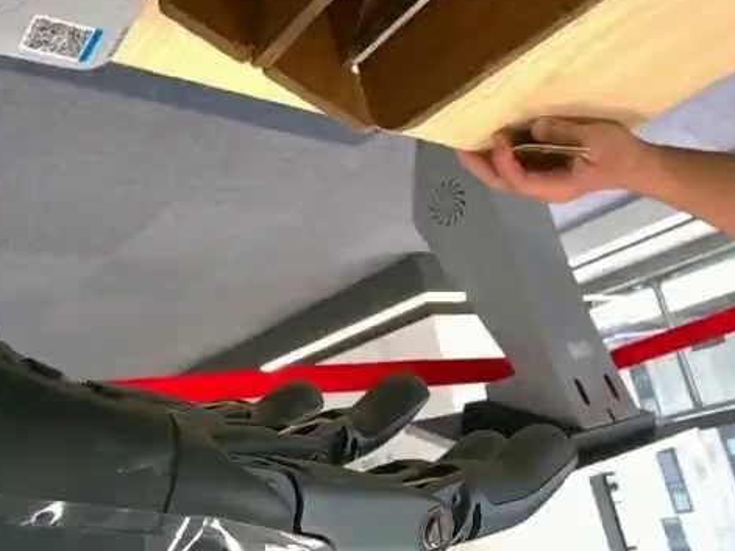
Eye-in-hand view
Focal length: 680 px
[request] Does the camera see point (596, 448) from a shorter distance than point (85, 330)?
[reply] Yes.
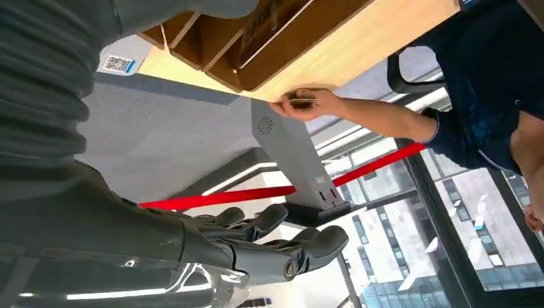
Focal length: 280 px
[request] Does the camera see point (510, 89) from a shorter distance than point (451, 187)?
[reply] Yes.
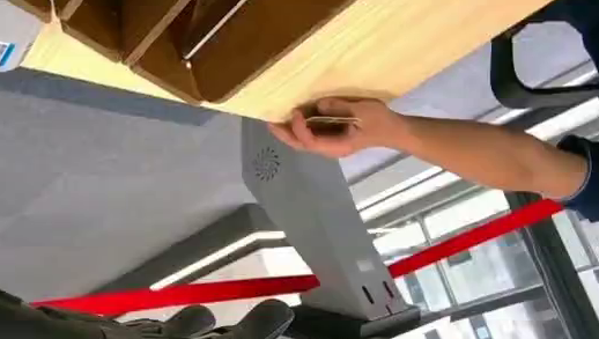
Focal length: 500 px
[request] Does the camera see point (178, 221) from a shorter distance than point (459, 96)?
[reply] No.
